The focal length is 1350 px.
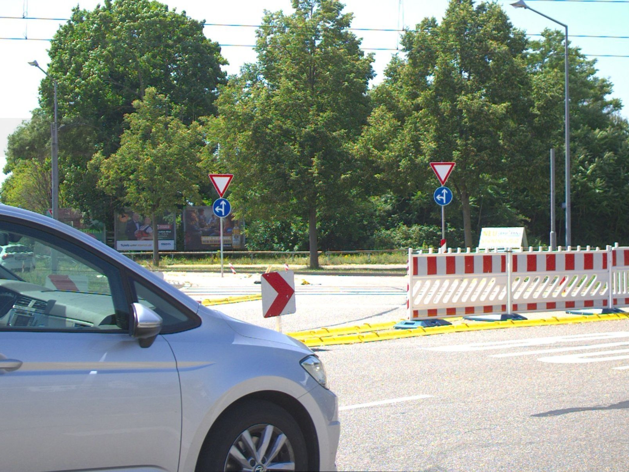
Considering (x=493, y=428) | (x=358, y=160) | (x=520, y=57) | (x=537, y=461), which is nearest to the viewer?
(x=537, y=461)

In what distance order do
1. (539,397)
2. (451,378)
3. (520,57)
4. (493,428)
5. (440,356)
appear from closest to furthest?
1. (493,428)
2. (539,397)
3. (451,378)
4. (440,356)
5. (520,57)

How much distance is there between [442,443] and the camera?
29.7ft

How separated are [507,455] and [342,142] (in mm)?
51970

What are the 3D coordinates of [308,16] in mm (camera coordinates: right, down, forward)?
(-285, -10014, 61954)

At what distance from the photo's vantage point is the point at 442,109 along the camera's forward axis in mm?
55211

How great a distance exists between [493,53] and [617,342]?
38.3m

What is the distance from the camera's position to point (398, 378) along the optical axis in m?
12.8

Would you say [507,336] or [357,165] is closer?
[507,336]

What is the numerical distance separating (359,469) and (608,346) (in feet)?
28.4

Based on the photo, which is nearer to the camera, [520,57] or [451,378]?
[451,378]

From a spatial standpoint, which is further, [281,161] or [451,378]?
[281,161]

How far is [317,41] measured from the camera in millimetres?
60122

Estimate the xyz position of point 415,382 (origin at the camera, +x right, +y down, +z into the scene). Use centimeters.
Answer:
(93, 135, 1252)

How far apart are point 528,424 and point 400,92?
47383 millimetres

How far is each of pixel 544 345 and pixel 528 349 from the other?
24.2 inches

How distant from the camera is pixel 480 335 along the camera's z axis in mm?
17304

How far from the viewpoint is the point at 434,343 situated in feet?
53.5

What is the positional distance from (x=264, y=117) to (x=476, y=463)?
166 feet

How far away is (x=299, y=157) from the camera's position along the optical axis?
58.7 m

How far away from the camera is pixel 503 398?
11.4 meters

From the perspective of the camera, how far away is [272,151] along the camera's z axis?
58723mm

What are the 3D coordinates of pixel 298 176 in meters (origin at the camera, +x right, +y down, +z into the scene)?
(-0.67, -2.57, 58.67)
